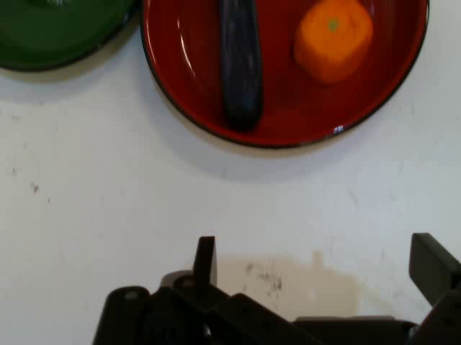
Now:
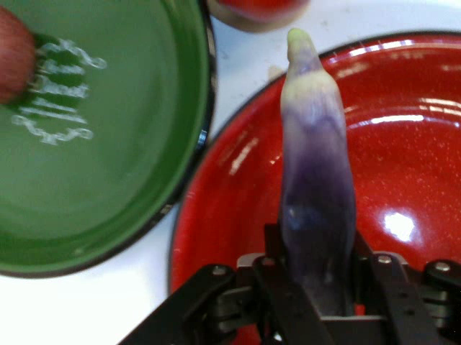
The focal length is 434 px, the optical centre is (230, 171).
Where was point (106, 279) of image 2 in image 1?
[114, 73]
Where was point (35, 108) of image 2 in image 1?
out of view
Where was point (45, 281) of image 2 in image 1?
[77, 85]
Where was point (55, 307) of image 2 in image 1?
[86, 98]
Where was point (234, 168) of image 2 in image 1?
out of view
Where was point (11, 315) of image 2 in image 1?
[59, 111]
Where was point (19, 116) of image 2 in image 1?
out of view
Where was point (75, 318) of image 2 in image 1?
[100, 101]
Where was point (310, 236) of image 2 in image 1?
out of view
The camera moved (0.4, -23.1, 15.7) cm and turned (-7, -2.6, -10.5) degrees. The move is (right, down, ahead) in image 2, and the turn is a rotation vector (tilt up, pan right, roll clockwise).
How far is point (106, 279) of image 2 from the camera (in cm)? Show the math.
In image 1: (114, 73)
Lens distortion: small
With the camera's turn undone = (114, 73) rotated by (7, 2.6, 10.5) degrees = (156, -2)
Disparity in y = -2 - 279 = -281 px
Pixels from centre = -2 - 171 = -173 px
Depth = (focal length * move down - pixels from centre * move ahead) / disparity = (434 * (-23.1) - (-173) * 15.7) / (-281) = (-10025.4 - (-2716.1)) / (-281) = -7309.3 / (-281) = 26.0 cm
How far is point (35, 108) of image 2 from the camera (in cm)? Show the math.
In image 1: out of view, so can't triangulate
Estimated depth: about 26.5 cm
